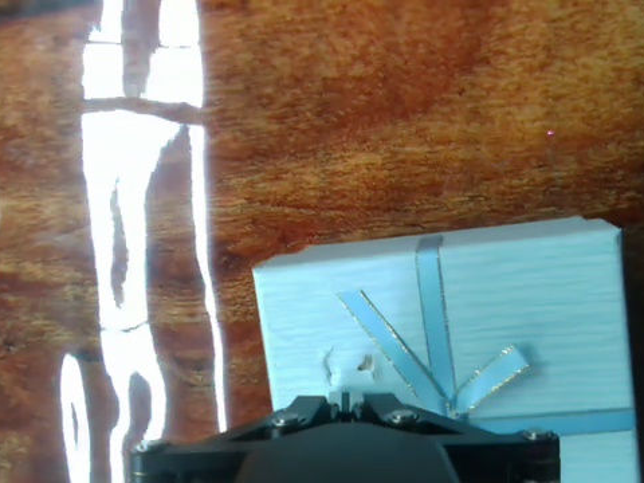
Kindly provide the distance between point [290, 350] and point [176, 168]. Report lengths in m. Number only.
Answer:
0.157
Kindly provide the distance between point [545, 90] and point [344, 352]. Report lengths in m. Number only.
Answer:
0.166
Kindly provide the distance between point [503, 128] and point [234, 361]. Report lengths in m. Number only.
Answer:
0.202
